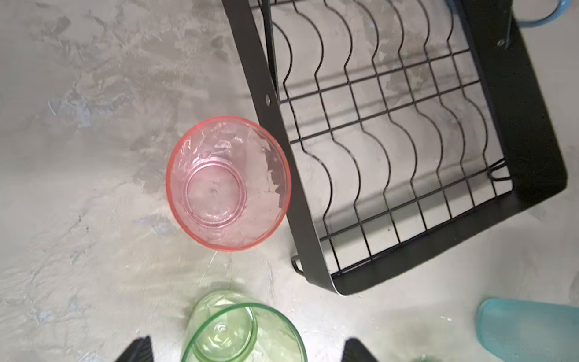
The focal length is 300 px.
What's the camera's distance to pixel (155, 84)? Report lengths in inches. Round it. 10 in
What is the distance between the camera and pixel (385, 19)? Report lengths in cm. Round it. 36 cm
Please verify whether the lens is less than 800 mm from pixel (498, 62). yes
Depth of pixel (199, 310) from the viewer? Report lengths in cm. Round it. 24 cm
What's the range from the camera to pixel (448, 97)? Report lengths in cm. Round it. 38 cm
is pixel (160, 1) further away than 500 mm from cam no
